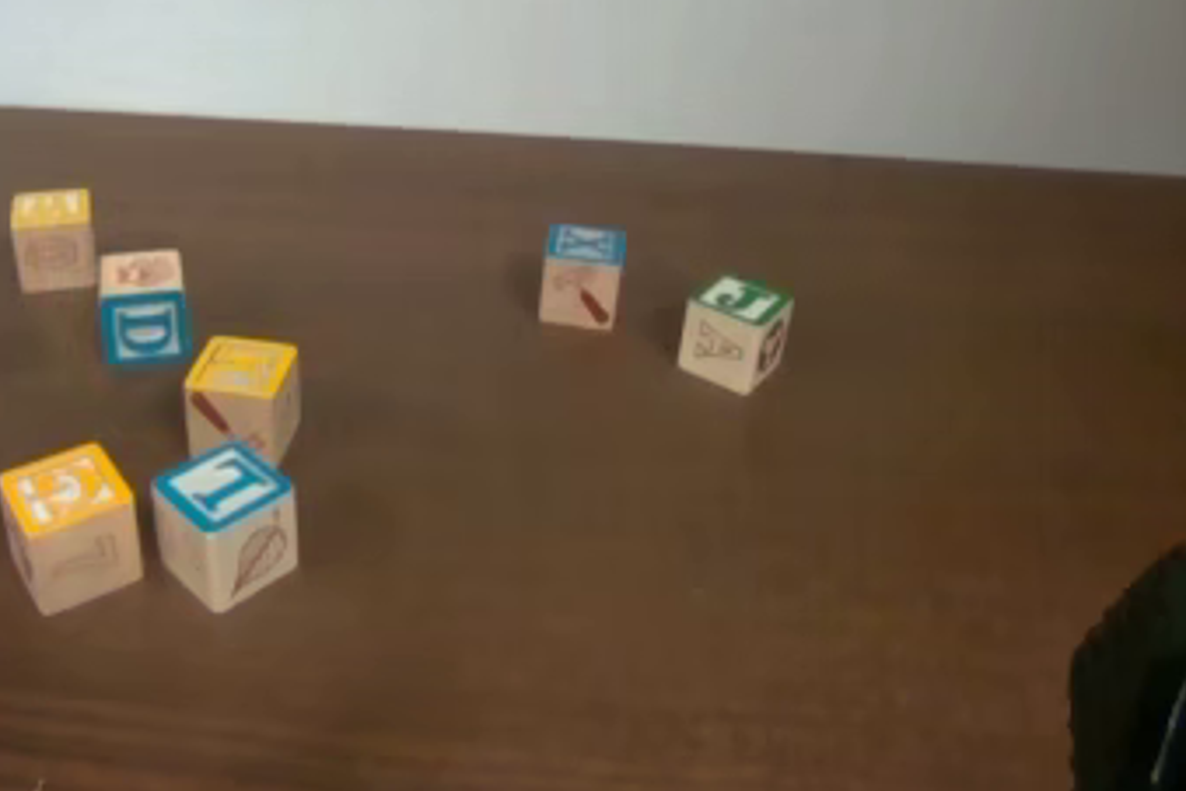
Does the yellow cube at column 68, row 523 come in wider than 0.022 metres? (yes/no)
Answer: Yes.
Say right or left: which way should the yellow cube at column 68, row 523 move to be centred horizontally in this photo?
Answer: right
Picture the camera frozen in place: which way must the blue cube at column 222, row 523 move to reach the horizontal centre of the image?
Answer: right
